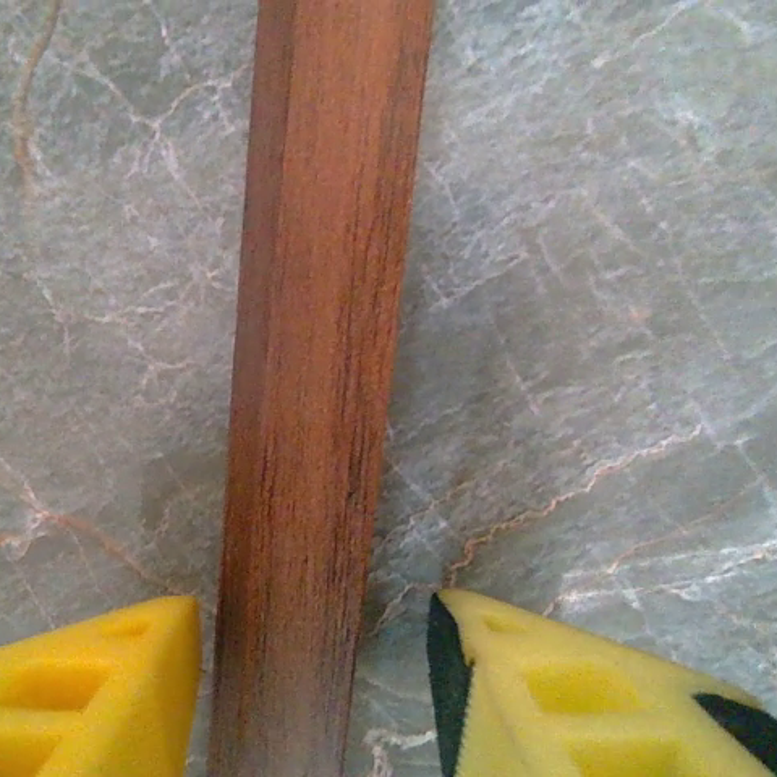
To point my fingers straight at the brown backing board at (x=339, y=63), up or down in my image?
up
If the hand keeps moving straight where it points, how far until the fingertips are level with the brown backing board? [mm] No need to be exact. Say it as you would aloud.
thirteen millimetres
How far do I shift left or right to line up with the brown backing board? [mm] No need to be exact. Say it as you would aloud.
three millimetres to the right
